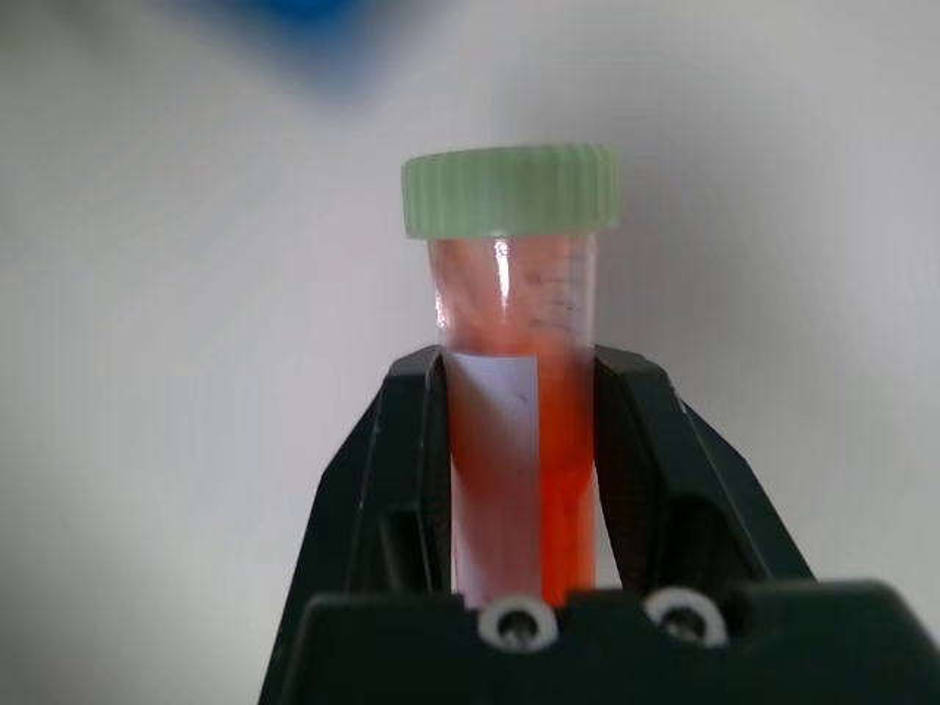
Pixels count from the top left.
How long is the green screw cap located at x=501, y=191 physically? Around 32 mm
